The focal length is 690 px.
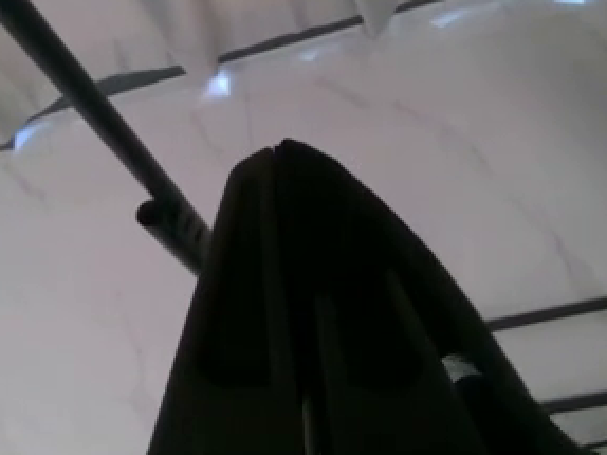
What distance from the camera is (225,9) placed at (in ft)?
4.77

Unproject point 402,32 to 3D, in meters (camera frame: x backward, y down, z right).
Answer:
(-1.468, -0.413, 0.207)

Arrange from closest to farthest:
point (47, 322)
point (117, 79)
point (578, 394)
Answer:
1. point (578, 394)
2. point (47, 322)
3. point (117, 79)

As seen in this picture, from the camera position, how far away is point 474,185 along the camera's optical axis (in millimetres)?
1286

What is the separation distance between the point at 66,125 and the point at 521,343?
1.09 meters

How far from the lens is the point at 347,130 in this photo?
55.17 inches

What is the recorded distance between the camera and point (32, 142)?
5.195 ft

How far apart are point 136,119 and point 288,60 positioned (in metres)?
0.37

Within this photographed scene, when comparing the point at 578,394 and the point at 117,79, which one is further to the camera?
the point at 117,79

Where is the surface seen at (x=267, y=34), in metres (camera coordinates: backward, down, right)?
(-1.506, -0.427, -0.081)

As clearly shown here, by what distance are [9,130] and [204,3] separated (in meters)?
0.58

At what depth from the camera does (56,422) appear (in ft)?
4.20

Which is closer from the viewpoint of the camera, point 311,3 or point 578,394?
point 578,394

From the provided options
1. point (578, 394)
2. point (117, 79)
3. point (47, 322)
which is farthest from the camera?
point (117, 79)

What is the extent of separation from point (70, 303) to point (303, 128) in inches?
23.58

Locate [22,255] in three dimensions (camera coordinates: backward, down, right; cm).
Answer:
(-145.8, 6.2, -62.0)

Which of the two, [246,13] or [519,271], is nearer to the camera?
[519,271]

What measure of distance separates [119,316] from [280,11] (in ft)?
2.40

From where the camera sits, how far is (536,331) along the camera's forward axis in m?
1.16

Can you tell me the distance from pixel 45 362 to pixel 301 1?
919mm

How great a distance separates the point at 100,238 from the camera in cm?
143.2

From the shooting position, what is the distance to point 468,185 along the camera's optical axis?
4.231 ft

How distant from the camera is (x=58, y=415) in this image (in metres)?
1.28
